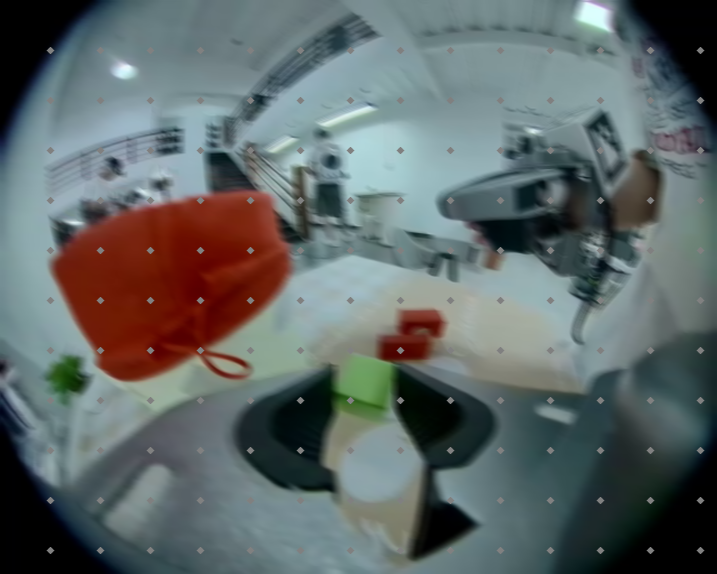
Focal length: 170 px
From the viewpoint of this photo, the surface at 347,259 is 0.54 m away.
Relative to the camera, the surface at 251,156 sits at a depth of 3.04 m.
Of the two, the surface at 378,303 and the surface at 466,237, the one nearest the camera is the surface at 378,303.
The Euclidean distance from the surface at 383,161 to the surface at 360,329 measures 3.48 m.
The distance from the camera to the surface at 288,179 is 2.67 m.
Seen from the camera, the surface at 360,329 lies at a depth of 0.26 m.
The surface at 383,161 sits 2.79 m from the camera.
